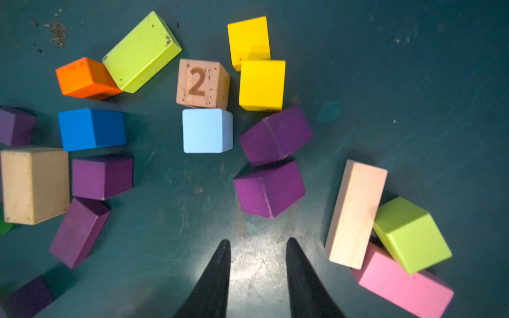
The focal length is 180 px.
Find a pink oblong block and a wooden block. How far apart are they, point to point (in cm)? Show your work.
Pink oblong block: at (417, 292), depth ≈ 13.2 cm
Wooden block: at (363, 181), depth ≈ 13.1 cm
Gap across the image ≈ 8.6 cm
Depth gap = 13.2 - 13.1 = 0.1 cm
Straight-line distance = √(gap across the image² + depth gap²) = √(8.6² + 0.1²) = 8.6 cm
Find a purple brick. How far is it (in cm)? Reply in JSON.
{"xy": [85, 217], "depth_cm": 16.2}
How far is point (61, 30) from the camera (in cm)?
16.7
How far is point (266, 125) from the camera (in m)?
0.123
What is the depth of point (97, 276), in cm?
18.1
